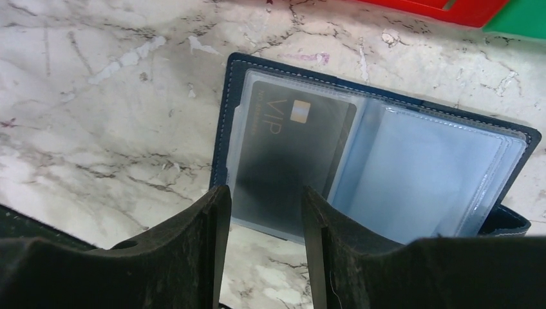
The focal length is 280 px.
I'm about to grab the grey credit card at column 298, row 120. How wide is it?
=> The span of the grey credit card at column 298, row 120 from edge to edge is 53 millimetres.
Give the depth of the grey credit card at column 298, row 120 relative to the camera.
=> Along the camera's viewing axis, the grey credit card at column 298, row 120 is 145 millimetres out.
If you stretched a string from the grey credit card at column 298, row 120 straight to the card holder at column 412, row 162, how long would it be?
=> Measured point to point, the grey credit card at column 298, row 120 and the card holder at column 412, row 162 are 60 millimetres apart.
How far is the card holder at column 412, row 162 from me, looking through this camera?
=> The card holder at column 412, row 162 is at a depth of 137 millimetres.
